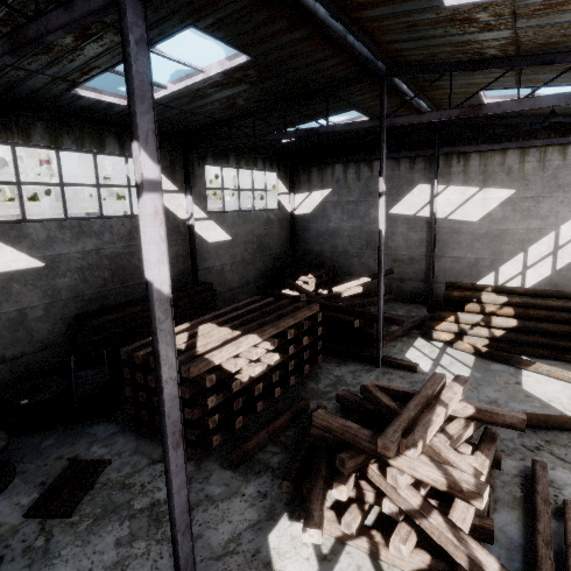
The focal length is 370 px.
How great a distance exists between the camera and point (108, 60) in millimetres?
8026

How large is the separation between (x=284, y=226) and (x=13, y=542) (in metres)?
17.2

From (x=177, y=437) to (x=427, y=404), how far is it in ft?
13.2

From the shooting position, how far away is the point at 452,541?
465 cm

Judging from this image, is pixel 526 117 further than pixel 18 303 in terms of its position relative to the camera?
Yes

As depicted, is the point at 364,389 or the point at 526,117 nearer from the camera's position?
the point at 364,389

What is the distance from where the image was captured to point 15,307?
1036cm

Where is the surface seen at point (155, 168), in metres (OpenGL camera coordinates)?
(-1.43, 1.30, -4.13)

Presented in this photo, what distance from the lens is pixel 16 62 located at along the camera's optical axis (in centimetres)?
776

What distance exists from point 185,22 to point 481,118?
44.2ft

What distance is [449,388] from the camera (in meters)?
6.63

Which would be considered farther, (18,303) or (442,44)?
(18,303)

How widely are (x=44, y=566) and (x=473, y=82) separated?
14372 millimetres

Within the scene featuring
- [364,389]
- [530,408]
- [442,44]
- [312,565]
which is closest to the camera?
[312,565]

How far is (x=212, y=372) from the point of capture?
8281 mm

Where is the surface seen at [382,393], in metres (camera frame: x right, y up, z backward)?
(1.82, -1.99, -6.92)

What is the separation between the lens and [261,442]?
8.12 m

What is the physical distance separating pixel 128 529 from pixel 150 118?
20.7 feet

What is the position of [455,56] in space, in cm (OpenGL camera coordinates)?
(410, 553, -865)

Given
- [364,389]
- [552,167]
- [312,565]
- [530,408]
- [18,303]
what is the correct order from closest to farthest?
[312,565] → [364,389] → [530,408] → [18,303] → [552,167]

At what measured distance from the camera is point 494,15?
6503 mm

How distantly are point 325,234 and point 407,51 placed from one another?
12360mm

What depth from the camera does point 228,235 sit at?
17.2 metres
